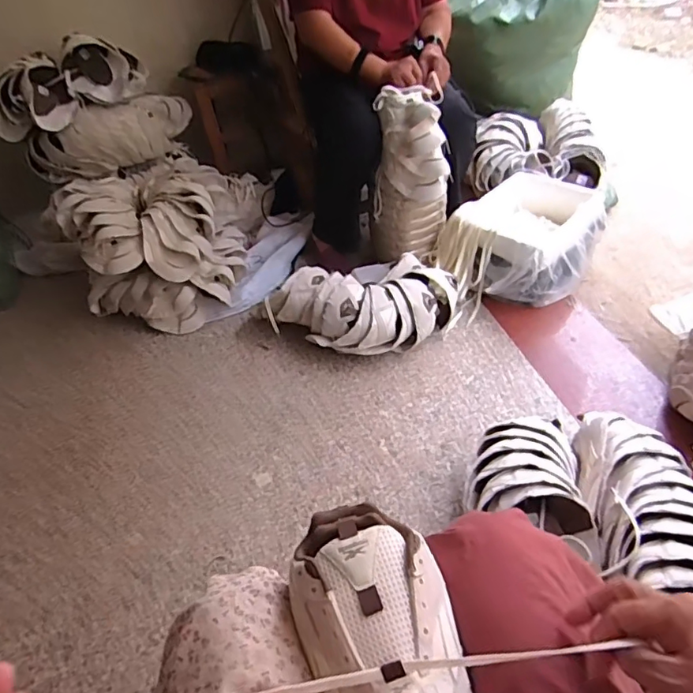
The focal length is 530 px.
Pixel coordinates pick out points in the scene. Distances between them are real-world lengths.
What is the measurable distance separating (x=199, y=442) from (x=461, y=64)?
1716 mm

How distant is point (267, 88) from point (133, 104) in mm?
428

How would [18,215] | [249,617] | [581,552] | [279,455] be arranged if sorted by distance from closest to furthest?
[249,617] < [581,552] < [279,455] < [18,215]

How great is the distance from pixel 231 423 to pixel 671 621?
0.926 metres

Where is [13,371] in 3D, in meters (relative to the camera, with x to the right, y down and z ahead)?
(-0.852, 0.064, 1.349)

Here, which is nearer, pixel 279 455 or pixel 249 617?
pixel 249 617

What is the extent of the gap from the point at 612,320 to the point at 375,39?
0.927 metres

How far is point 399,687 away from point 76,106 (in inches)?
66.94

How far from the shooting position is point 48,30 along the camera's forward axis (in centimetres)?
213.4

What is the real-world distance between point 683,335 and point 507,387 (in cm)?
48.2

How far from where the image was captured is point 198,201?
4.432ft

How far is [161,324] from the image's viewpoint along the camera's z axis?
1386 mm

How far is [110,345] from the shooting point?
1372 mm

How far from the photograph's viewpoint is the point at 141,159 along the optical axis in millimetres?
1629

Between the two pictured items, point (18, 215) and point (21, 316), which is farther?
point (18, 215)

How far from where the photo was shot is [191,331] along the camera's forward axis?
1.409m

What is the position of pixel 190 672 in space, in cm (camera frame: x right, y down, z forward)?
(-11.8, 24.7, 40.1)

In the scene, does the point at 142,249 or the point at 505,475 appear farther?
the point at 142,249

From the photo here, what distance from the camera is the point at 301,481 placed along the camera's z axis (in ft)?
3.338

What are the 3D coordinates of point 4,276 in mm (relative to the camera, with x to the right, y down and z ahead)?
(-1021, -208, 1575)

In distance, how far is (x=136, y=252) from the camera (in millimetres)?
1271

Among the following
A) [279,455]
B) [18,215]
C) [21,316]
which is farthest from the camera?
[18,215]

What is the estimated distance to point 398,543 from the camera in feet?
1.424
